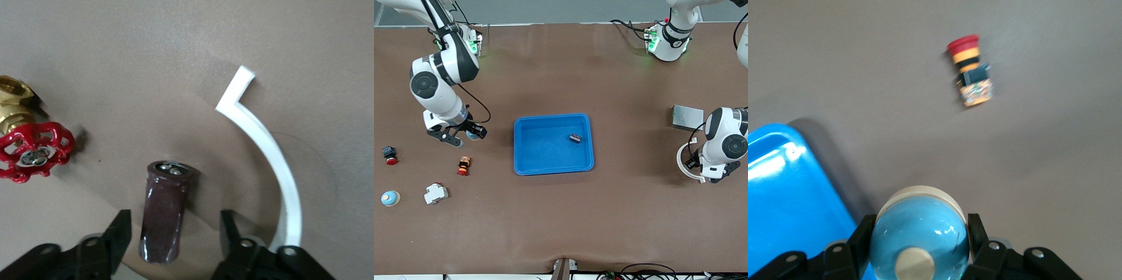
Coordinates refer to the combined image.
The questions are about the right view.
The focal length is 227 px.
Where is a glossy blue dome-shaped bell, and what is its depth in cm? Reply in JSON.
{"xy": [920, 238], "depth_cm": 11.9}
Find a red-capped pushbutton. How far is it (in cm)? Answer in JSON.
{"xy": [970, 70], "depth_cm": 26.2}
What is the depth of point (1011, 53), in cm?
28.6
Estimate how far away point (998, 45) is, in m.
0.284
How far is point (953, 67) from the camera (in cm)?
28.8
